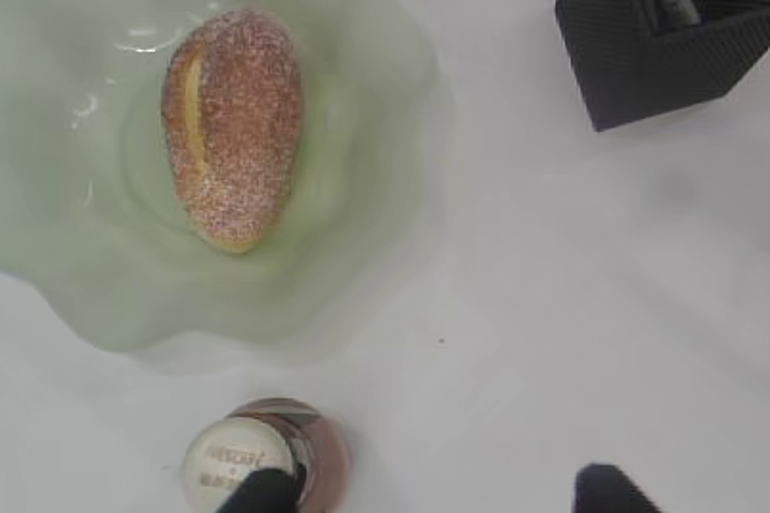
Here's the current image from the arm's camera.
> How much jaw opening does the bread at (x=230, y=102) require? Tell me briefly.
Width-wise, the bread at (x=230, y=102) comes in at 2.3 inches.
> Estimate how far from the lens the plate at (x=52, y=77) is. Tell me briefly.
The camera sees the plate at (x=52, y=77) at a depth of 17.9 inches.
> Give the true size of the bread at (x=230, y=102) along its longest axis. Tell me briefly.
The true length of the bread at (x=230, y=102), not its pixel size, is 4.2 inches.
